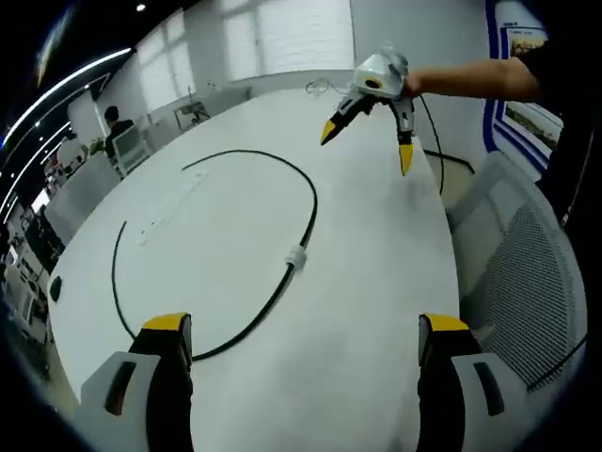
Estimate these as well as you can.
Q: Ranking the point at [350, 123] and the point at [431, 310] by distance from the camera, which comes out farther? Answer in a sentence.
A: Of the point at [350, 123] and the point at [431, 310], the one with the larger depth is the point at [350, 123].
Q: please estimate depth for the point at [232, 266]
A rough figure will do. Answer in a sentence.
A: From the viewpoint of this photo, the point at [232, 266] is 0.28 m away.
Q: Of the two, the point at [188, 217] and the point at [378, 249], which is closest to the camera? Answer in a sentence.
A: Of the point at [378, 249] and the point at [188, 217], the one nearer the lens is the point at [378, 249].
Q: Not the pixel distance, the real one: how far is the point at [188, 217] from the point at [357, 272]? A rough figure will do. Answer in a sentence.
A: The actual distance between the point at [188, 217] and the point at [357, 272] is close to 0.35 m.
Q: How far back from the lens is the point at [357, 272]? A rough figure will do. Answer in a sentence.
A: From the look of it, the point at [357, 272] is 0.25 m from the camera.
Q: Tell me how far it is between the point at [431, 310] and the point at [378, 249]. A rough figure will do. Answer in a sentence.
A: In the real scene, the point at [431, 310] and the point at [378, 249] are separated by 0.12 m, point to point.
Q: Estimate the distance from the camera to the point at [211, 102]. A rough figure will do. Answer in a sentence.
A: Seen from the camera, the point at [211, 102] lies at a depth of 1.26 m.
